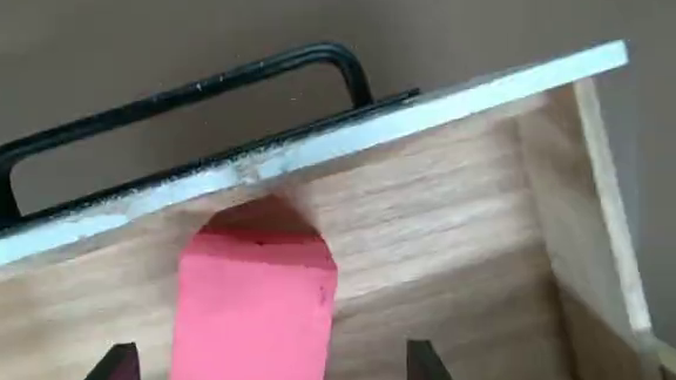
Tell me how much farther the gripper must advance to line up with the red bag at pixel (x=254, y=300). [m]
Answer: About 0.016 meters.
